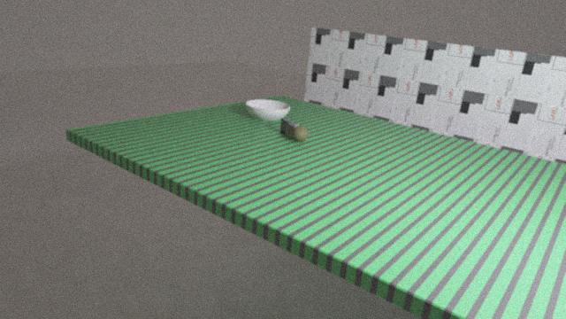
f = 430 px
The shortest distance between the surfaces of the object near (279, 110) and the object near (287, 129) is 9 centimeters.
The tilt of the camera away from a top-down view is 70 deg.
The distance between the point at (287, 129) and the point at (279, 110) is 14 centimeters.
